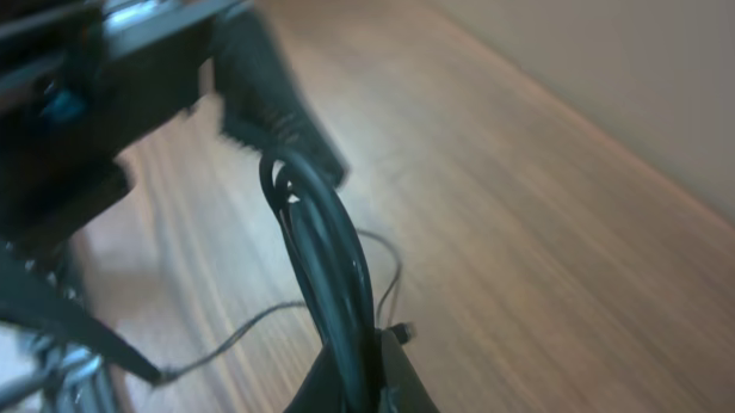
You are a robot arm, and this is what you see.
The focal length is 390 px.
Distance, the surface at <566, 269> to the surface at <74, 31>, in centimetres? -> 51.3 centimetres
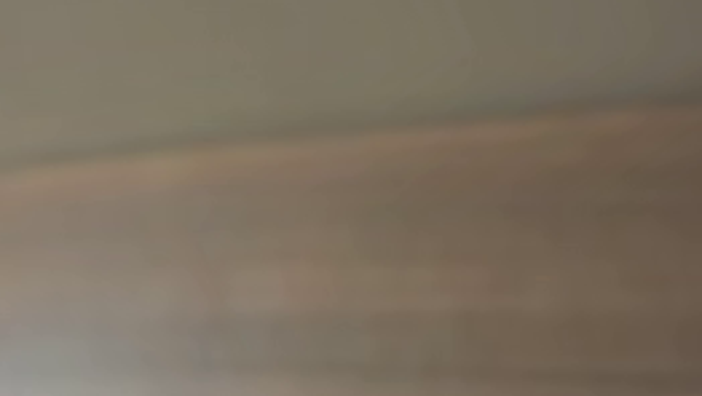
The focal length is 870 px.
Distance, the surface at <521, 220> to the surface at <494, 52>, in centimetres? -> 13.3 centimetres
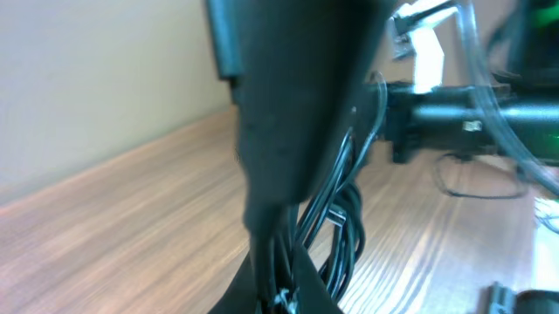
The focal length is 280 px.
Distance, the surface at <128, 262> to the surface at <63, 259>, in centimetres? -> 10.2 centimetres
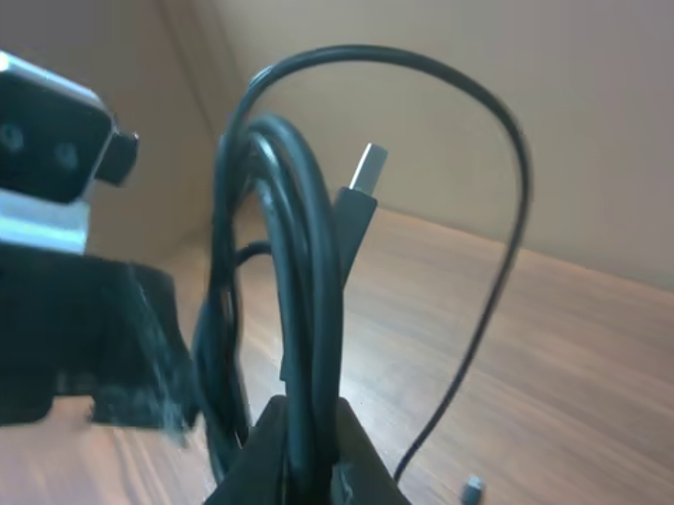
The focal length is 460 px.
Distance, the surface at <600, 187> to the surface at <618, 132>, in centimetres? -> 7.7 centimetres
